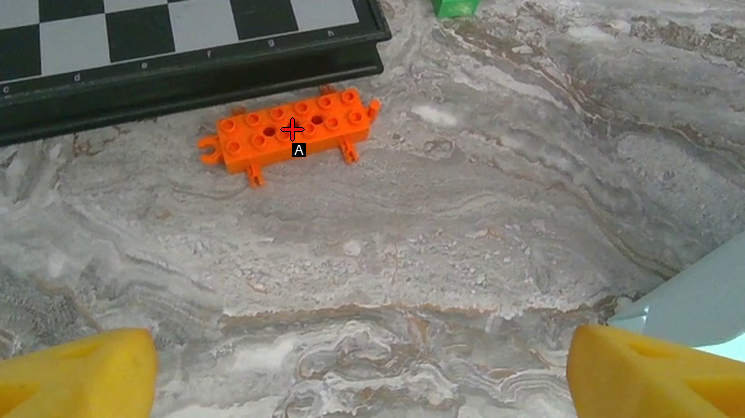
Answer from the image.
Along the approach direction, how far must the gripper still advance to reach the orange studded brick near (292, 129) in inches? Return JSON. {"estimate_in": 9.2}
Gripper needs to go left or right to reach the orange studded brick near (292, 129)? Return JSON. {"estimate": "left"}
